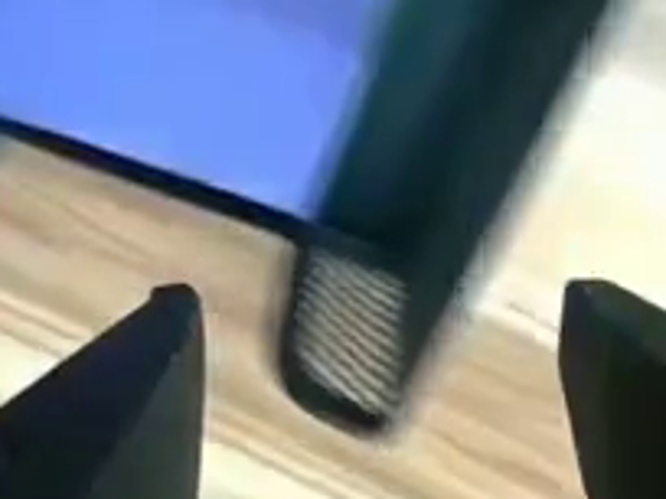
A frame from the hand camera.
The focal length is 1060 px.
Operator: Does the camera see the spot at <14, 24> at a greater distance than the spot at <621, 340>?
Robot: yes
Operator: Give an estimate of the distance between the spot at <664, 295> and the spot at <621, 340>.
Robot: 11.9 centimetres
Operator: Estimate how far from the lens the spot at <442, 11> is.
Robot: 17.8 centimetres
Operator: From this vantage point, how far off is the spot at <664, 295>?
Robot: 20.6 centimetres
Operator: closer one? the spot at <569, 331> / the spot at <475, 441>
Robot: the spot at <569, 331>
